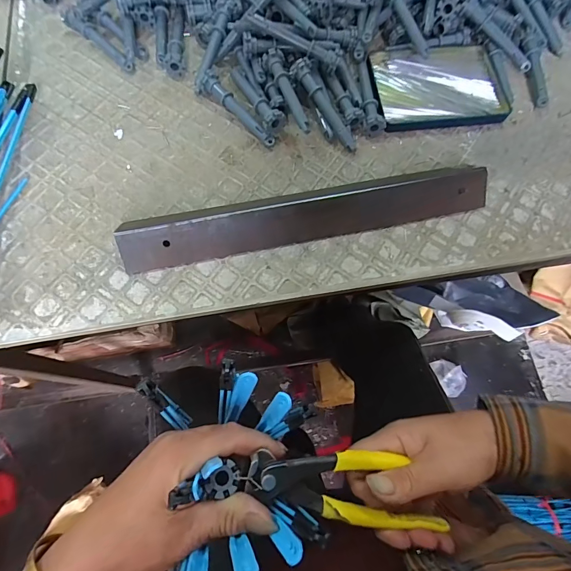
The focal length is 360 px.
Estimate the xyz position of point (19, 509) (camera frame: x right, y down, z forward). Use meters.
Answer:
(-0.643, 0.541, 0.881)

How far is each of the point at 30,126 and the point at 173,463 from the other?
0.34m

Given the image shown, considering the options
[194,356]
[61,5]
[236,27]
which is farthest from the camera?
[194,356]

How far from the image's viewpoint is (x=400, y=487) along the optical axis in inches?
9.55

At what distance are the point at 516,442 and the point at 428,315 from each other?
28.62 inches

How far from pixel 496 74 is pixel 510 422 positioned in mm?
340

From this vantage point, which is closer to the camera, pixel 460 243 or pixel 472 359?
pixel 460 243

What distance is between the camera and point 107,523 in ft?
0.66

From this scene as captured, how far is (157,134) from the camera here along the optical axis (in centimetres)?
34.8

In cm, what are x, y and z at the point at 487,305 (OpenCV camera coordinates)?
(52.2, 5.2, 94.2)

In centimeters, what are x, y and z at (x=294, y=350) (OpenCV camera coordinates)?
(2.6, 18.4, 103.3)

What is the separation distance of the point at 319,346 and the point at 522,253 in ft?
2.31

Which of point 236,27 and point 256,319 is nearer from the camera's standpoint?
point 236,27

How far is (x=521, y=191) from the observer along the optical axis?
341 mm

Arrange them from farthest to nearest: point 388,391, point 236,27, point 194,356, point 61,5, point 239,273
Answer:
point 194,356 → point 388,391 → point 61,5 → point 236,27 → point 239,273

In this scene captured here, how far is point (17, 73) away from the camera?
0.37 m

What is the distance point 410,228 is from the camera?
32.6 centimetres

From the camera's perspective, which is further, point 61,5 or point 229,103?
point 61,5

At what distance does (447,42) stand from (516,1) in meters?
0.10

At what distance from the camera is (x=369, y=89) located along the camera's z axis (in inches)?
14.29

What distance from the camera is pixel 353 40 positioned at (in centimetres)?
36.8

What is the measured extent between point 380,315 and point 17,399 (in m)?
0.90

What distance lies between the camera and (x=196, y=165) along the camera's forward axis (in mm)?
339
